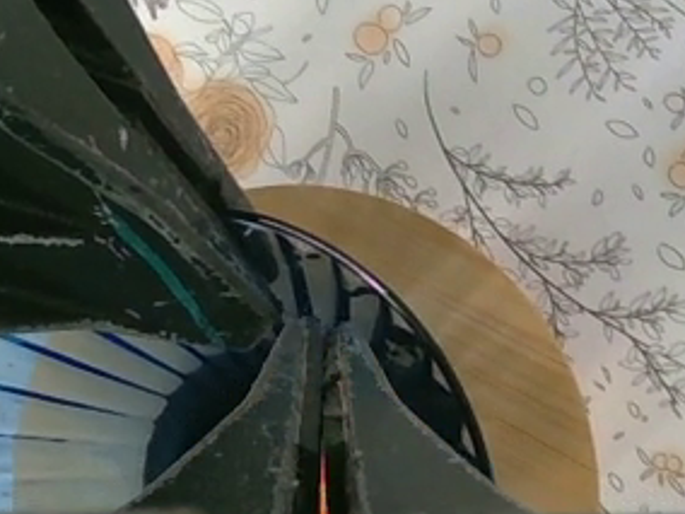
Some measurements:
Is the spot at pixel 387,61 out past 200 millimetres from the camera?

yep

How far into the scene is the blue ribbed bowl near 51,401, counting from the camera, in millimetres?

184

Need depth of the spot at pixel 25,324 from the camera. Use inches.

5.6

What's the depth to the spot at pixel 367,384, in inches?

4.6

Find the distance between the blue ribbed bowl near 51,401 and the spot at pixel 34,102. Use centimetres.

9.7

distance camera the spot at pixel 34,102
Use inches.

4.0

